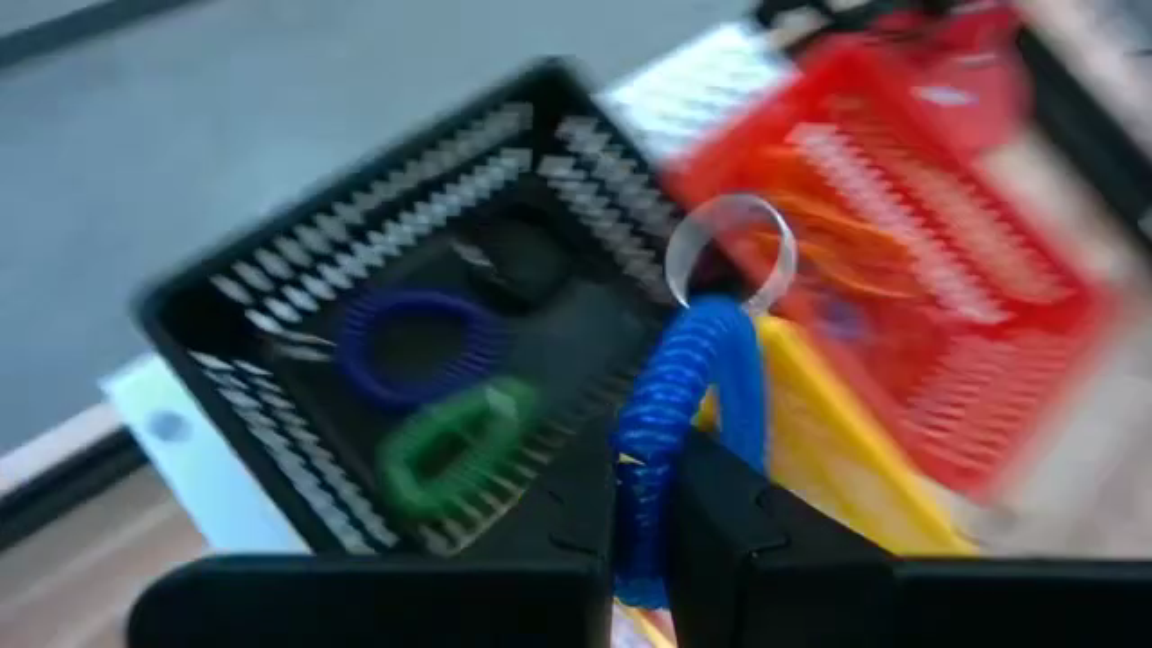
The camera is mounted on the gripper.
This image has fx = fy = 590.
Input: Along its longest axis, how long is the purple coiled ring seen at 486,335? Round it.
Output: Best guess, 6 cm.
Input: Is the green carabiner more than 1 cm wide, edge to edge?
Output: Yes.
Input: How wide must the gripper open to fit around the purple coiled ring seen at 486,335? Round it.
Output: Around 4 cm, I'd say.
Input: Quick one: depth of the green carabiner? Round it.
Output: That's 21 cm.
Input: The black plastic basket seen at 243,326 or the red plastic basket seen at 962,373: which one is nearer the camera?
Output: The black plastic basket is the nearer one.
